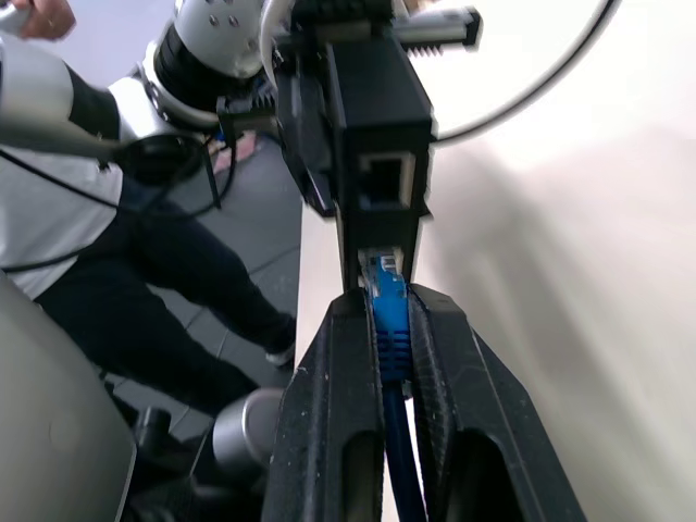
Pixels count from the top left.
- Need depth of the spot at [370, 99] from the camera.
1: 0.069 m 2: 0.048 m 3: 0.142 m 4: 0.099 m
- 4
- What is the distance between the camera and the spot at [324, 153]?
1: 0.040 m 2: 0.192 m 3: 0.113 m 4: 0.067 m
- 3
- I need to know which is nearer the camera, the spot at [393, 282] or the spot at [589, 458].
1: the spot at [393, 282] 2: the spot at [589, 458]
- 1
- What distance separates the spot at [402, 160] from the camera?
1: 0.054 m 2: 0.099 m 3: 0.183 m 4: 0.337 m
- 2
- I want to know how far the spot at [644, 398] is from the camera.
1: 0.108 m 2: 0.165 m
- 2
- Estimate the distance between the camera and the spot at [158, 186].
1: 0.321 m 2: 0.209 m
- 1
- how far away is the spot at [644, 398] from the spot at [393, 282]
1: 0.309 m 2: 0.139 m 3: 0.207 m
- 2
